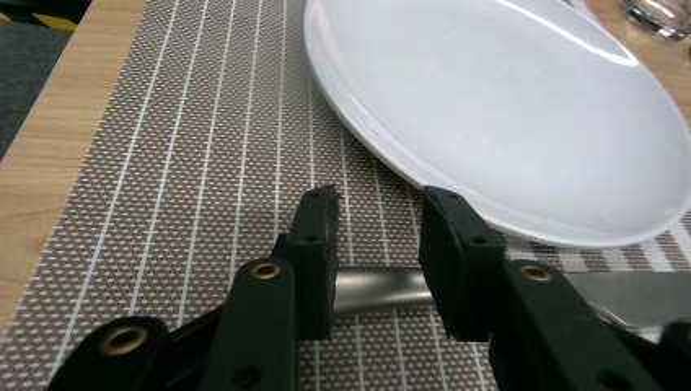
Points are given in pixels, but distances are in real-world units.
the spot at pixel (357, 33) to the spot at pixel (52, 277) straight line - 157 mm
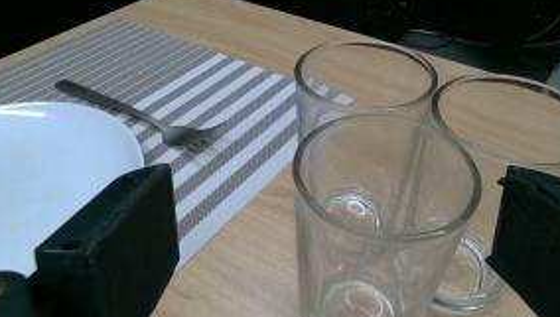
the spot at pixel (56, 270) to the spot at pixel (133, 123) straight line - 300 mm
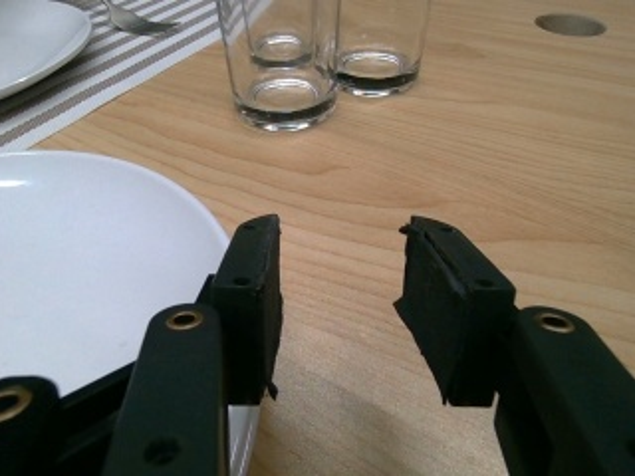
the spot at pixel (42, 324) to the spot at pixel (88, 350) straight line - 22 mm
